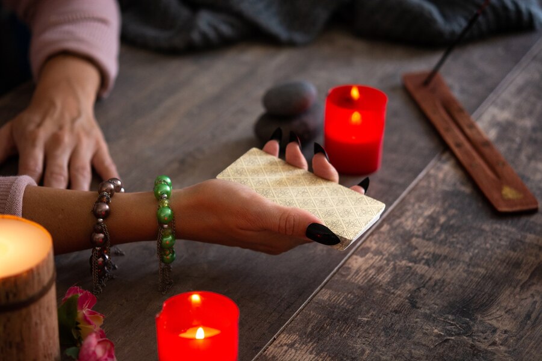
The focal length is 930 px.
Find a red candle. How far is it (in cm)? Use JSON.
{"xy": [355, 128], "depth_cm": 80.3}
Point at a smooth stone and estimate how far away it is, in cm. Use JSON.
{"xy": [292, 124], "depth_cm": 84.8}
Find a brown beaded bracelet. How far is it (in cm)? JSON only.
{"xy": [103, 234], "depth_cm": 70.4}
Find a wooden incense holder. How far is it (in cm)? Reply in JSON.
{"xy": [470, 145], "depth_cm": 86.0}
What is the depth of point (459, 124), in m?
0.887
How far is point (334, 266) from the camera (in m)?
0.722
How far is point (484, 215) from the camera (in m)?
0.774
